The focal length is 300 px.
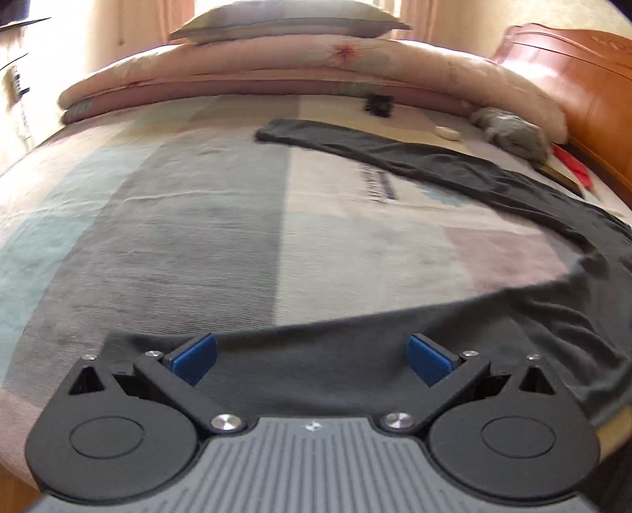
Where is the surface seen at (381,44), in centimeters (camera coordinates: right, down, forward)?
(19.2, -62.4, 64.1)

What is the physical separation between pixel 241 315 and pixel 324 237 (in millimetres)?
109

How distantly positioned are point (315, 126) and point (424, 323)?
42.5 centimetres

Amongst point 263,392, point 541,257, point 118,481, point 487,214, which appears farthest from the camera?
point 487,214

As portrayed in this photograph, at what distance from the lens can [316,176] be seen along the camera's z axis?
35.8 centimetres

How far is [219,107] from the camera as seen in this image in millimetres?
626

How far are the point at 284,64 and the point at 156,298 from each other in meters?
0.75

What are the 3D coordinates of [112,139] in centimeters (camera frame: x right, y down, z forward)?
(-44.3, -28.1, 49.5)

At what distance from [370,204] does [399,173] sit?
4.38 inches

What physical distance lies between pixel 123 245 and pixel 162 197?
0.288 ft

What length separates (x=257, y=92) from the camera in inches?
29.17

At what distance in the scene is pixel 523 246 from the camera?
290 mm

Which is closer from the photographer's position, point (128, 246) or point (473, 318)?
point (473, 318)

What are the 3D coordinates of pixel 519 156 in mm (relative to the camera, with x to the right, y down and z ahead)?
(504, -270, 553)

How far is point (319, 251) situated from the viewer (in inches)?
10.05

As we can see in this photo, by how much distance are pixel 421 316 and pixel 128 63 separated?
1.05 meters

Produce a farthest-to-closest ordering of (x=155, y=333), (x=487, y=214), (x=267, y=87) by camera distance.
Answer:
(x=267, y=87)
(x=487, y=214)
(x=155, y=333)

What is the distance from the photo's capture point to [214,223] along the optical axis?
27.7 centimetres

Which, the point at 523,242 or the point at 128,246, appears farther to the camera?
the point at 523,242

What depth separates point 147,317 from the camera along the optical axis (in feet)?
0.64

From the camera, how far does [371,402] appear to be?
0.523 feet

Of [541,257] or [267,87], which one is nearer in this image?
[541,257]

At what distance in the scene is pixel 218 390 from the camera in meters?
0.16
